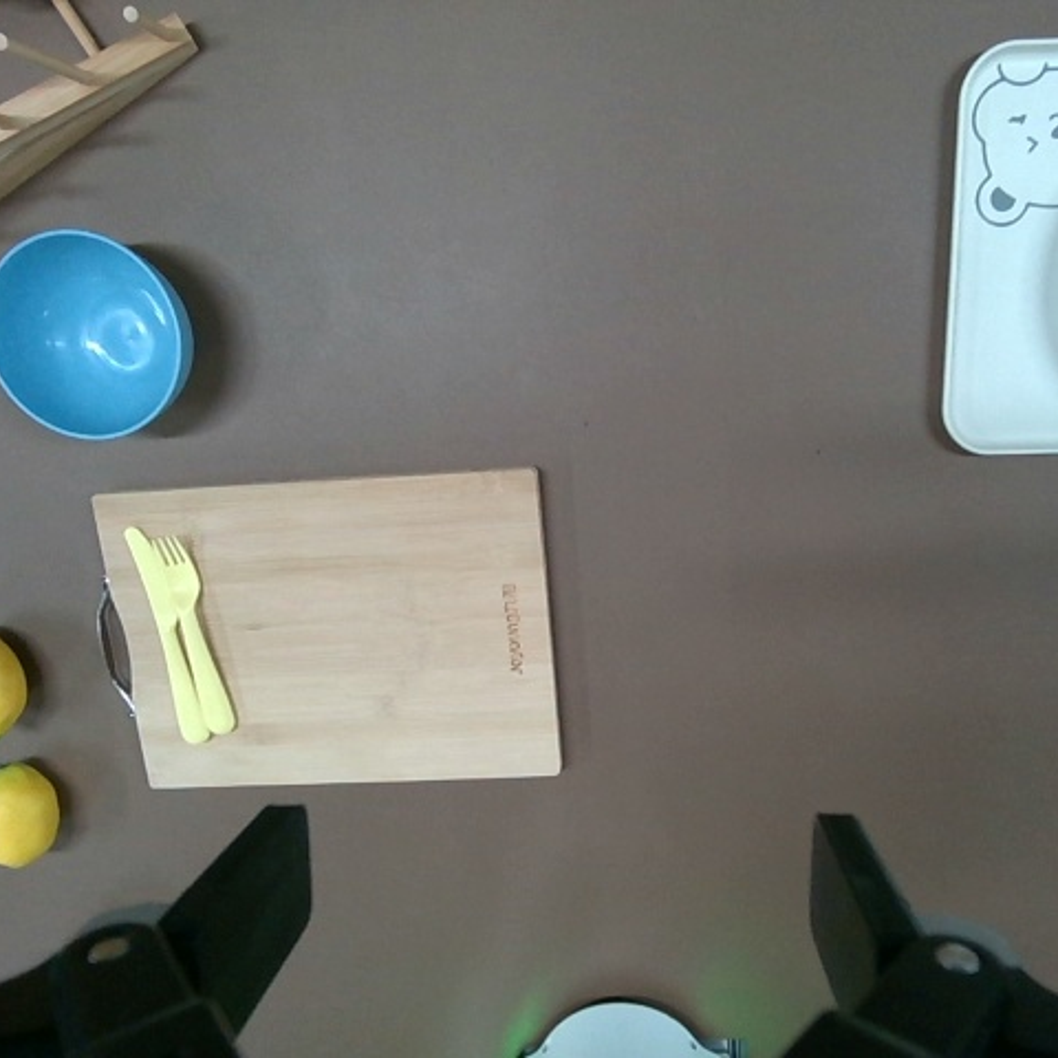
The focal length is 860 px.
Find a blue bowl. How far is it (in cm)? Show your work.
Location: (87, 331)
Endpoints: (15, 401), (151, 266)
Span in pixels = √((151 − 15)² + (401 − 266)²) = 192 px
Physical span ≈ 13.3 cm
Depth = focal length × physical span ÷ span in pixels = 860 × 13.3 ÷ 192 = 59.6 cm
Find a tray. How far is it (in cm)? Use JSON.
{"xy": [1032, 386], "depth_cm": 59.7}
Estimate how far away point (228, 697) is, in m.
0.659
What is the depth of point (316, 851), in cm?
70.0
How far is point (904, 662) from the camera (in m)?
0.647
